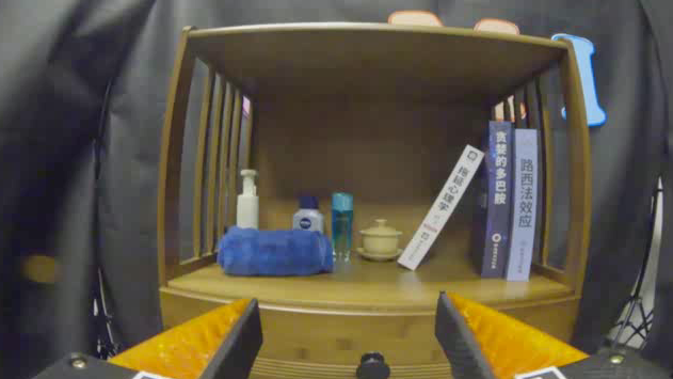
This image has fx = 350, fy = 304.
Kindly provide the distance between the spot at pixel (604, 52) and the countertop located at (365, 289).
1007 millimeters.
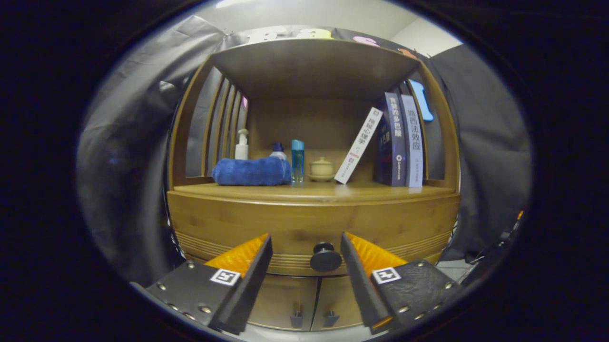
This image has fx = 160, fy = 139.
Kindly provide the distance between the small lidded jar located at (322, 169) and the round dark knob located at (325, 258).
333 millimeters.
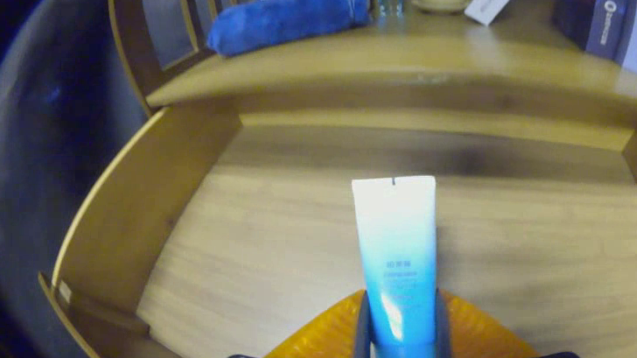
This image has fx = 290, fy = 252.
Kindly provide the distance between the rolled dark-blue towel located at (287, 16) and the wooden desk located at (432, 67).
175 millimeters.
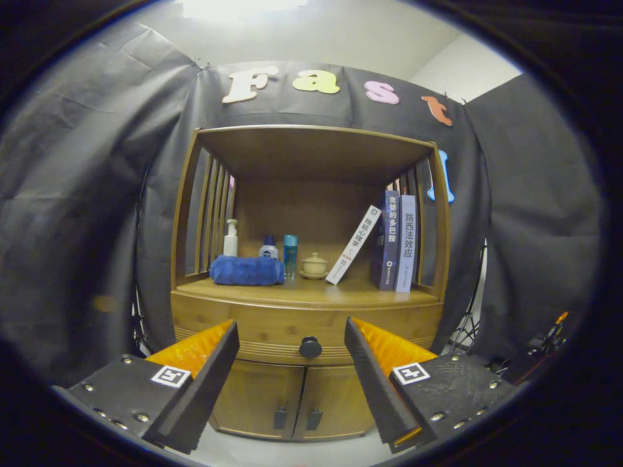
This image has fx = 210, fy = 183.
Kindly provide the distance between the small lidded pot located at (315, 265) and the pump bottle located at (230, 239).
268 millimeters.
